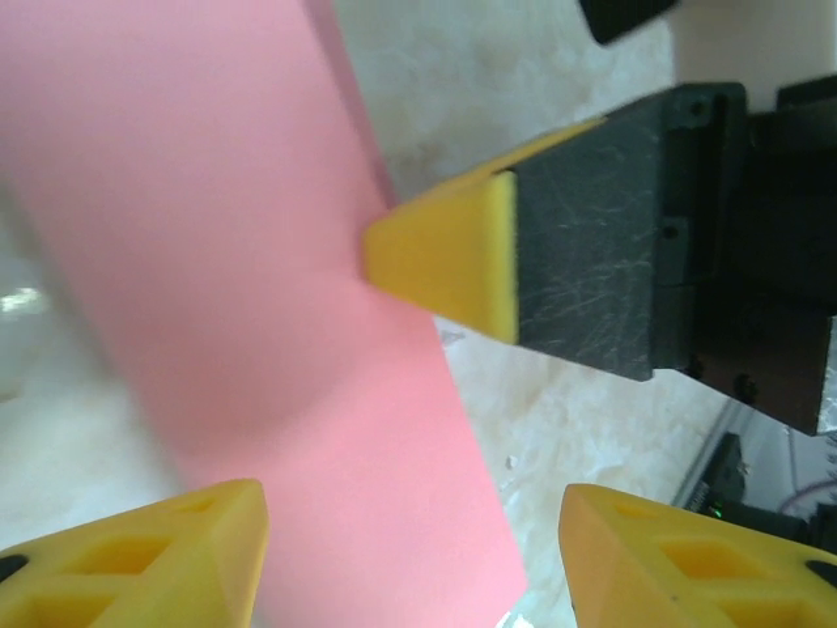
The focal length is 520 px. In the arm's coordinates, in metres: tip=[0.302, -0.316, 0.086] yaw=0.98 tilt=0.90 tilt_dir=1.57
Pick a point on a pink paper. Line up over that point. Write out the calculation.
Pink paper: pixel (187, 164)
Where the gripper would land: (231, 440)
Error right in the picture ≈ -0.013 m
Error up in the picture ≈ 0.073 m
Picture right, in the arm's axes = (cos(yaw), sin(yaw)) = (cos(0.98), sin(0.98)) = (0.557, 0.830)
Picture up, in the arm's axes = (-sin(yaw), cos(yaw)) = (-0.830, 0.557)
Move = error right × picture right + error up × picture up = -0.013 × (0.557, 0.830) + 0.073 × (-0.830, 0.557) = (-0.068, 0.030) m
New position = tip + move = (0.302, -0.316) + (-0.068, 0.030) = (0.234, -0.286) m
Distance to move = √((-0.068)² + 0.030²) = 0.074 m
Lined up already (within 0.02 m)? 0.074 ≥ 0.02, so no
